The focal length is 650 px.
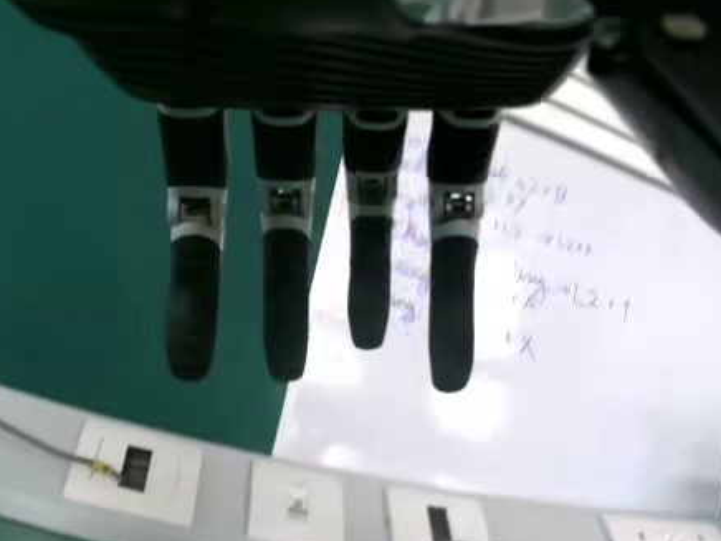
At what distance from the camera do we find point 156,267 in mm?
561

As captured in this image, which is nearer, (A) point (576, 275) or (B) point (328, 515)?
(B) point (328, 515)

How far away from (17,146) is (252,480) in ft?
1.189

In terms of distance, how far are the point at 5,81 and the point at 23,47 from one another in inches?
1.59

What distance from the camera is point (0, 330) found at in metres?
0.493

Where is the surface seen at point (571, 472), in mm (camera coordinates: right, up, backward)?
(241, -232, -698)

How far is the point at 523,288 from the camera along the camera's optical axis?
71.8cm

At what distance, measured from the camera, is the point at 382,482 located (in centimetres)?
59.2

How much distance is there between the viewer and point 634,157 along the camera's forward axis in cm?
79.0

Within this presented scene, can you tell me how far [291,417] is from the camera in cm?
58.9

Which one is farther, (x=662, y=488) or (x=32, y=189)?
(x=662, y=488)

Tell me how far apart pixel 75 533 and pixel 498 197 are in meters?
0.548

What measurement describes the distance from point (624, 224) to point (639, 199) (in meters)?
0.048

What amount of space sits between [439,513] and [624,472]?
0.285 m

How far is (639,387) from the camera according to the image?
0.753 metres

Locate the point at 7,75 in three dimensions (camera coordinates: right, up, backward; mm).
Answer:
(-328, 180, -527)

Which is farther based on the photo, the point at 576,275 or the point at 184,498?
the point at 576,275

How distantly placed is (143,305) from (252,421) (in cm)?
14.3

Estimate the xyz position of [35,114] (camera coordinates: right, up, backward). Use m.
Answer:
(-0.298, 0.141, -0.535)

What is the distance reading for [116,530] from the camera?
1.440ft

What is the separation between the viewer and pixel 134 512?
454mm
